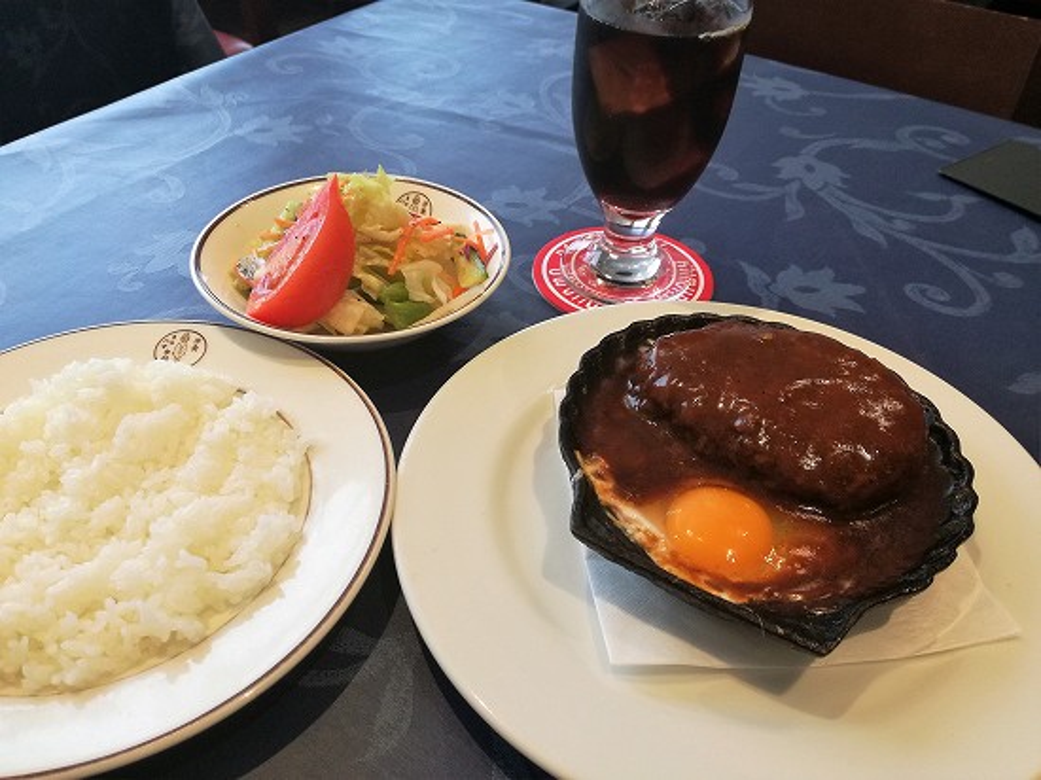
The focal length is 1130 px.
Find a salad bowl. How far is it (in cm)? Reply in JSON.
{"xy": [275, 199], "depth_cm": 59.8}
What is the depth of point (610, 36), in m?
0.538
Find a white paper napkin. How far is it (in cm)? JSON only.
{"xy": [744, 648], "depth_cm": 40.4}
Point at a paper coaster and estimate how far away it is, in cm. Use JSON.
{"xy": [600, 294], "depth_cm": 59.2}
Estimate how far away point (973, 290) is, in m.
0.605
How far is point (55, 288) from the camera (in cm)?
58.2
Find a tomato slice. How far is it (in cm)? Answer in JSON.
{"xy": [307, 264], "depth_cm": 50.7}
